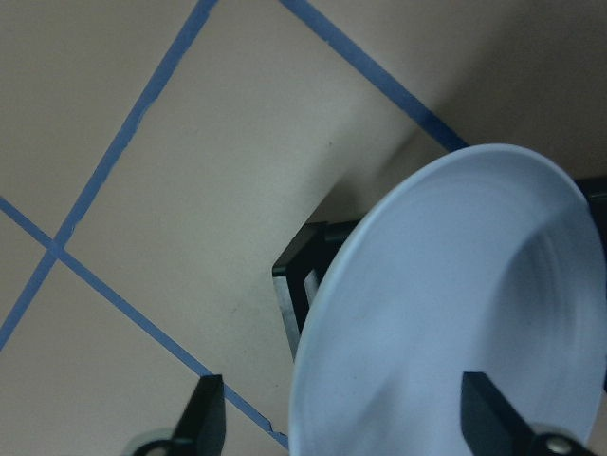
Input: In three-dimensional space, how far apart are point (80,340) and point (206,420)? Tell me briefly.
Output: Between point (80,340) and point (206,420), the distance is 27.8 cm.
Input: depth of point (80,340)
Tell me briefly.
Output: The camera is separated from point (80,340) by 35.1 cm.
Input: What's the z-distance of point (84,432) from the camera? Answer in a sentence.
Output: From the viewpoint of this photo, point (84,432) is 38.0 cm away.
Input: whether point (354,35) is farther from the viewer than point (206,420)
Write 1 for yes and 0 for no.
Output: 1
Input: Depth-wise, which is further back, point (486,312) or point (183,356)? Tell me briefly.
Output: For point (486,312) versus point (183,356), the deeper object is point (183,356).
Input: What's the z-distance of point (584,213) from the camera? Tell me briefly.
Output: The image puts point (584,213) at a depth of 20.4 cm.
